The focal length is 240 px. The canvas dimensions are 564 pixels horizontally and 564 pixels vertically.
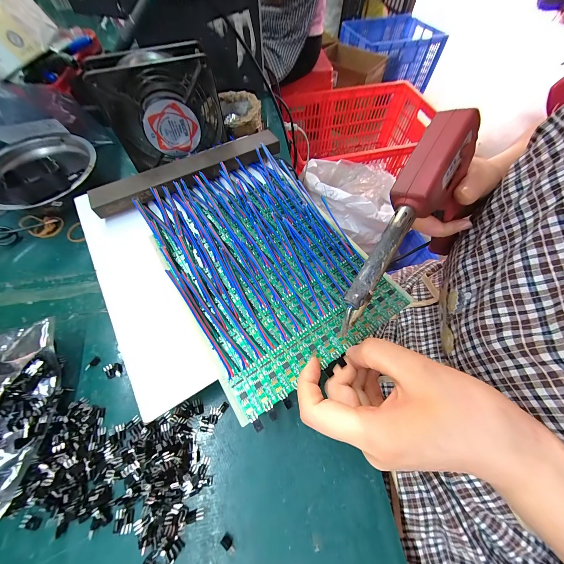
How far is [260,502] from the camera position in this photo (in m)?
0.17

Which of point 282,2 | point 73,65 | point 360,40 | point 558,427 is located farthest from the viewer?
point 360,40

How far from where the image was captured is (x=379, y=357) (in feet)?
0.48

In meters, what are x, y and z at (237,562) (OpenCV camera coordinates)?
(-0.029, 0.185, 0.157)

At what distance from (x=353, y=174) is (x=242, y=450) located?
0.91 m

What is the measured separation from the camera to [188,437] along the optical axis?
0.613ft

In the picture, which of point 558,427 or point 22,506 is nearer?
point 558,427

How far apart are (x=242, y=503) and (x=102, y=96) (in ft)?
1.22

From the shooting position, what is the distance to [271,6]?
89.7 centimetres

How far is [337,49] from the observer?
5.542 ft

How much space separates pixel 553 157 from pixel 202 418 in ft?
1.10

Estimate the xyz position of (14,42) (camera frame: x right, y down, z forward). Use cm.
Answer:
(-32.7, -29.2, 29.1)

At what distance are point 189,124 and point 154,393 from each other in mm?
284

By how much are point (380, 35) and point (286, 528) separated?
9.280 ft

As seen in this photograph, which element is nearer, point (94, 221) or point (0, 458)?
point (0, 458)

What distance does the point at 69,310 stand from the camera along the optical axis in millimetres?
237

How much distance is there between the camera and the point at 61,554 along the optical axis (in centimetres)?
15.8

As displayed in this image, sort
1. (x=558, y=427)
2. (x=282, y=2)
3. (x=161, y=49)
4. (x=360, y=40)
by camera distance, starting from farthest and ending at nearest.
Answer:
(x=360, y=40) → (x=282, y=2) → (x=161, y=49) → (x=558, y=427)

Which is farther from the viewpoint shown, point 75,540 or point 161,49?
point 161,49

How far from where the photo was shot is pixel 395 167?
0.97m

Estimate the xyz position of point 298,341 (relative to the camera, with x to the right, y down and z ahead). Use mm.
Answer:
(13, 46, 186)

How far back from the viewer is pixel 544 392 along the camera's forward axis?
0.14m

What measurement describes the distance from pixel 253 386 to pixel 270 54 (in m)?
1.25
